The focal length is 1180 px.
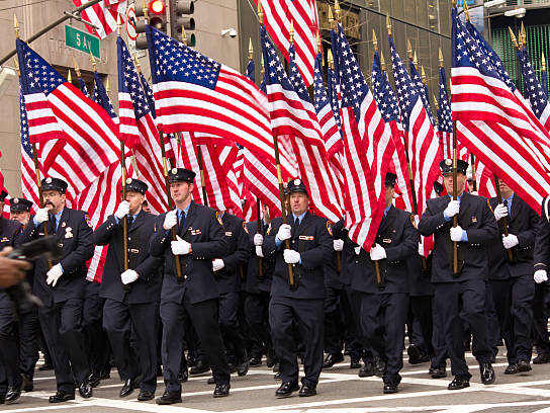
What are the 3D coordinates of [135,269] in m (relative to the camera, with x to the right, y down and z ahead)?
(-1.37, 0.62, 11.62)

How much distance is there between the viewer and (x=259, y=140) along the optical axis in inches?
482

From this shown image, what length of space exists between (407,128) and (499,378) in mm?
6676

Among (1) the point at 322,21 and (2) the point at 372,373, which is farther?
(1) the point at 322,21

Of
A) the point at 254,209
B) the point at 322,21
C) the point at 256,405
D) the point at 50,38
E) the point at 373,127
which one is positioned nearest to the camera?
the point at 256,405

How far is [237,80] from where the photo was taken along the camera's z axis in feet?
40.5

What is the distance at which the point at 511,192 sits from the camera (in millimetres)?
13194

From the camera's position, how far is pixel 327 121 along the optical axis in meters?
14.3

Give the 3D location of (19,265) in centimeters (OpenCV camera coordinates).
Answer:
(-105, 24, 483)

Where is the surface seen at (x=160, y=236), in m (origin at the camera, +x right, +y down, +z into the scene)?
(-1.10, 0.29, 11.28)

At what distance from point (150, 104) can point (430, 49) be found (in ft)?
100

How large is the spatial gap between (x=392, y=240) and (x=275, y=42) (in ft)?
14.6

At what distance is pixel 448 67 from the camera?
4913 cm

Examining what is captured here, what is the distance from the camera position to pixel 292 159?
12.7 metres

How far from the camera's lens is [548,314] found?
44.2ft

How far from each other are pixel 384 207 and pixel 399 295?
0.96 meters

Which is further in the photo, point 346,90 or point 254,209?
point 254,209

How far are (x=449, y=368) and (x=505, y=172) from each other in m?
2.42

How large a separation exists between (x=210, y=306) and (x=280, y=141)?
238 centimetres

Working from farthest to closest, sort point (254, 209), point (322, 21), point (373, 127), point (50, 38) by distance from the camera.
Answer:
1. point (322, 21)
2. point (50, 38)
3. point (254, 209)
4. point (373, 127)

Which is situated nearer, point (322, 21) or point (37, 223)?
point (37, 223)

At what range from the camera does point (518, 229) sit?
42.7ft

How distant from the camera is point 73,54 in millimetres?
27086
